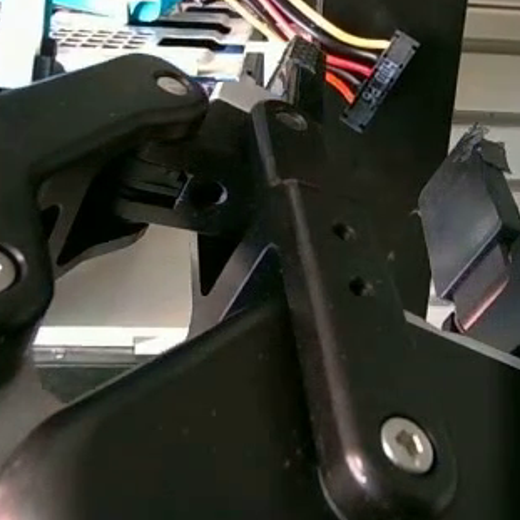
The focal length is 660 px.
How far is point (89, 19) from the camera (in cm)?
23.8
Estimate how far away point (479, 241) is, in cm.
12.9
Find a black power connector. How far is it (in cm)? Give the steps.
Location: (385, 79)
Opposite edges: (350, 127), (409, 36)
Apparent size = sqrt((409 - 350)**2 + (127 - 36)**2) = 108 px
True size ~ 2.5 cm
Depth = focal length * true size / apparent size = 660 * 2.5 / 108 = 15.3 cm
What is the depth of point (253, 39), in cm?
22.9
